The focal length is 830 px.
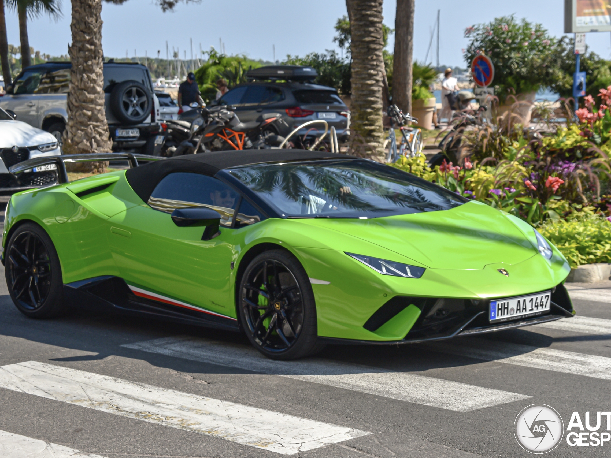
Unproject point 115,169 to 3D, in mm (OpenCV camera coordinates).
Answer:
(-3797, -1194, 16472)

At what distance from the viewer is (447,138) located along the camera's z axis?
437 inches

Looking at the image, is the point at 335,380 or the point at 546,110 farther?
the point at 546,110

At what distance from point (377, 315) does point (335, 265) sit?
362 millimetres

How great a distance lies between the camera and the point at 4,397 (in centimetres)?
453

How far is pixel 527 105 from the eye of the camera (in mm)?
24501

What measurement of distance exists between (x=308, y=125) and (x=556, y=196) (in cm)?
808

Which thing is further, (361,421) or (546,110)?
(546,110)

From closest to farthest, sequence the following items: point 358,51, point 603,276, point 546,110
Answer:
point 603,276, point 546,110, point 358,51

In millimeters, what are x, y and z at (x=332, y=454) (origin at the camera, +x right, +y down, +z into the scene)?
(114, 973, 3564)

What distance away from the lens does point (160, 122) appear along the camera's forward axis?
56.9 ft

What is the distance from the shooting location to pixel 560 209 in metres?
9.10

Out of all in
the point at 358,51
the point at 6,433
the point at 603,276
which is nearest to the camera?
the point at 6,433

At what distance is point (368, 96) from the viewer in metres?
12.8

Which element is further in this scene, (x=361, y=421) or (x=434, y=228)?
(x=434, y=228)

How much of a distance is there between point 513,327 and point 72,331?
3229 millimetres

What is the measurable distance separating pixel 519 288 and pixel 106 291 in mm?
2973

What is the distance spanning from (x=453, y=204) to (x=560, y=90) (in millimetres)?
23117

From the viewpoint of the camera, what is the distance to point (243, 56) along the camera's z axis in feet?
125

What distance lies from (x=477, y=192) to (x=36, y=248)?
4928mm

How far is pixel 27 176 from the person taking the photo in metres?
12.7

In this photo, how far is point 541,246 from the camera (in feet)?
18.0

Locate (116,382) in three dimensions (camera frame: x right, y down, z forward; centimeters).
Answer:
(-109, 88, 474)
